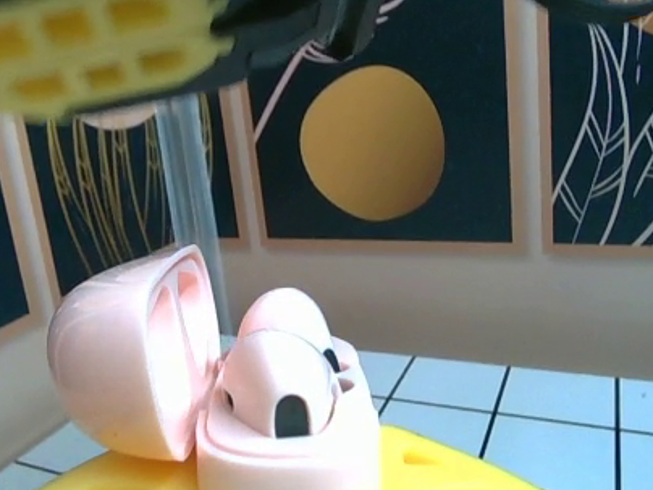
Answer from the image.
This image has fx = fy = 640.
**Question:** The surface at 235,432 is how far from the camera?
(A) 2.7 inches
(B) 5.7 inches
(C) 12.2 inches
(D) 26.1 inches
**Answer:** (A) 2.7 inches

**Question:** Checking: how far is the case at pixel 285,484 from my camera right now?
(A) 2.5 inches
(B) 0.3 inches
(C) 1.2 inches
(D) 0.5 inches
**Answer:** (A) 2.5 inches

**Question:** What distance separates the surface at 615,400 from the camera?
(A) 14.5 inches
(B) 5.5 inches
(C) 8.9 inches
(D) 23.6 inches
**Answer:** (D) 23.6 inches

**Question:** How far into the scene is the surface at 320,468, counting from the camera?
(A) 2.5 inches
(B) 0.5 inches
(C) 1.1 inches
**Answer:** (A) 2.5 inches

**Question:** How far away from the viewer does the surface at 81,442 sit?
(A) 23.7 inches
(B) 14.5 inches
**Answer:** (A) 23.7 inches

